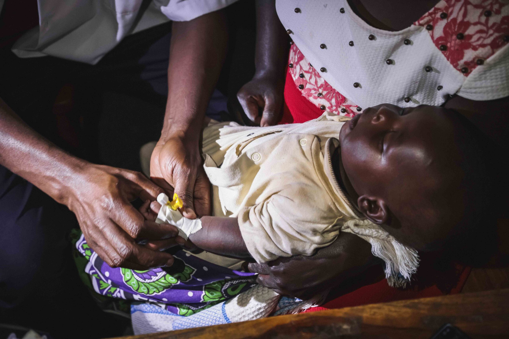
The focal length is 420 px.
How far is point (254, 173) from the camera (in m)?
0.539
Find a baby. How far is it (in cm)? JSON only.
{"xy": [311, 205], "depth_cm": 47.6}
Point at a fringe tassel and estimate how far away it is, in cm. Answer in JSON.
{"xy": [386, 250], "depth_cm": 49.4}
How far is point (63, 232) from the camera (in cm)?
61.3
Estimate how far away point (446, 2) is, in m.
0.421
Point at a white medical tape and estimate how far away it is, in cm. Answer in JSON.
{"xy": [176, 218], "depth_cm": 51.5}
